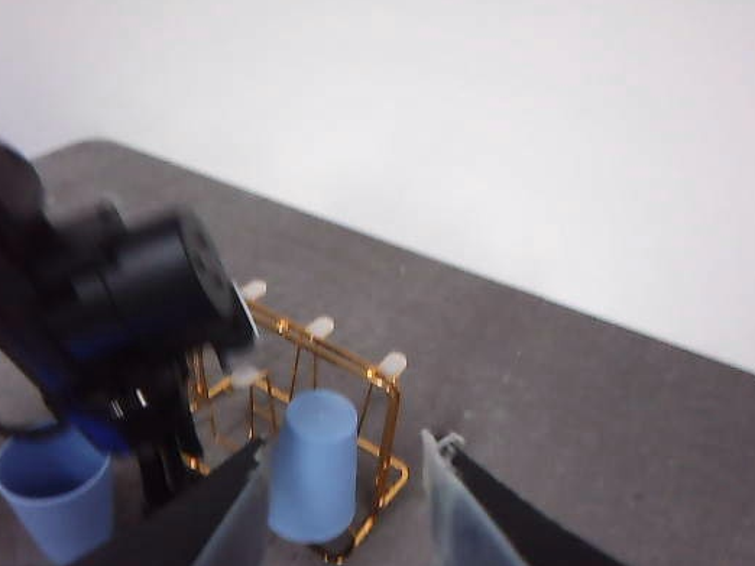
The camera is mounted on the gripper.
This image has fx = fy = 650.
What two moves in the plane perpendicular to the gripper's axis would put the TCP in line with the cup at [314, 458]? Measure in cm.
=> left by 3.3 cm, down by 19.6 cm
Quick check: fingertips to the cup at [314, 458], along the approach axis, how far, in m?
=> 0.303 m
